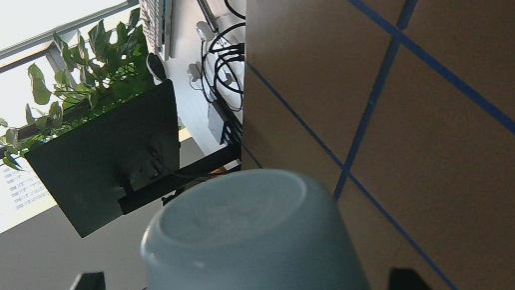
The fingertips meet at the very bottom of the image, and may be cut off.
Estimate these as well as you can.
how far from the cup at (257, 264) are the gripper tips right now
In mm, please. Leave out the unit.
47
